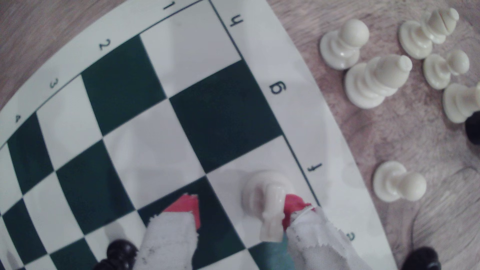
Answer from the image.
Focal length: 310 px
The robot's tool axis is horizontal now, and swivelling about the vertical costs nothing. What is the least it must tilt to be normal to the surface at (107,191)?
90°.
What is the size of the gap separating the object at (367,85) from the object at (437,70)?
3 centimetres.
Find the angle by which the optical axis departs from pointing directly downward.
3°.
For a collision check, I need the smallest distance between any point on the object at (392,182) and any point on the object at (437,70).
4 centimetres.
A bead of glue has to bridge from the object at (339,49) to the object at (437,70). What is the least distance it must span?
4 centimetres.
